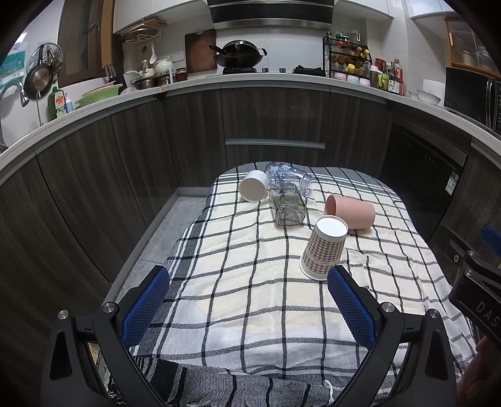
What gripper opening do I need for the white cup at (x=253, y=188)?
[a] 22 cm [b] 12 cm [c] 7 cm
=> [c] 7 cm
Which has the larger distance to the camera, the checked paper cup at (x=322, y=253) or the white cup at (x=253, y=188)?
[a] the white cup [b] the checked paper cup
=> [a] the white cup
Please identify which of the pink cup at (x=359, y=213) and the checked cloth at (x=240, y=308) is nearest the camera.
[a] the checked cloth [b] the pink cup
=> [a] the checked cloth
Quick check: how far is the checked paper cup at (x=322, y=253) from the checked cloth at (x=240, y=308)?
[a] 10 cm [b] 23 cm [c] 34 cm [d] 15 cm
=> [d] 15 cm
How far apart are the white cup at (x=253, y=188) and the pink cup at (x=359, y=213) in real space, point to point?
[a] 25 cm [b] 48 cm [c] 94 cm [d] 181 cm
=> [a] 25 cm
